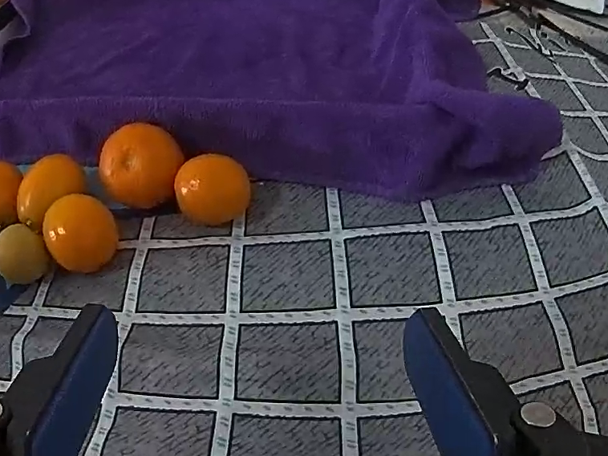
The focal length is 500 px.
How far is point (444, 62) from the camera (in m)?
0.247
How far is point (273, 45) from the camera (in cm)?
31.8
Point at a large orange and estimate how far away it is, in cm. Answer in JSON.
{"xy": [139, 158], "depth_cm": 21.4}
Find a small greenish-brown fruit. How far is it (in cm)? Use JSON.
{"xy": [19, 256], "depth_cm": 19.2}
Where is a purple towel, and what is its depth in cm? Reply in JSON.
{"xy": [310, 67], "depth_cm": 29.5}
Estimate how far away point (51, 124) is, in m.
0.241
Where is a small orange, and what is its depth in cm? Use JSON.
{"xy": [211, 187], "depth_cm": 20.9}
